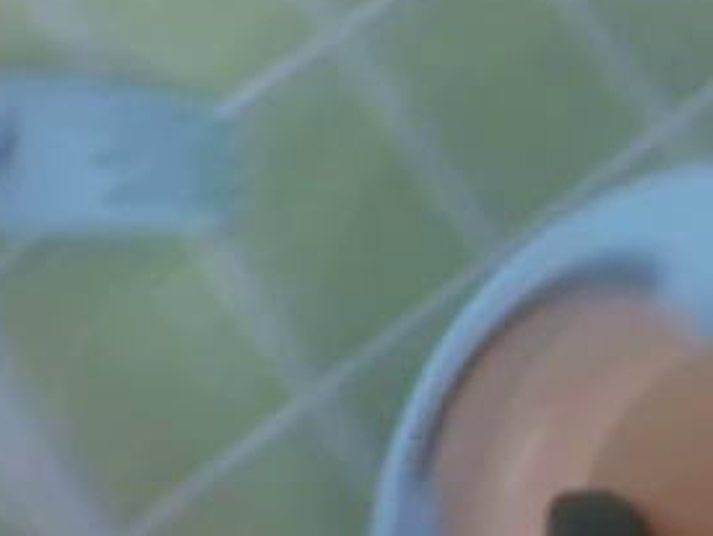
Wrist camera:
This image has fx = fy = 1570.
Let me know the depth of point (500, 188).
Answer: ~11.3 inches
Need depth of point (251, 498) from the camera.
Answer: ~10.4 inches
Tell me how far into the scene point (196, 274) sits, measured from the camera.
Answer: ~10.7 inches
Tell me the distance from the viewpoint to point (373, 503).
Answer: ~10.6 inches
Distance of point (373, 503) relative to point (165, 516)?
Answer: ~1.4 inches
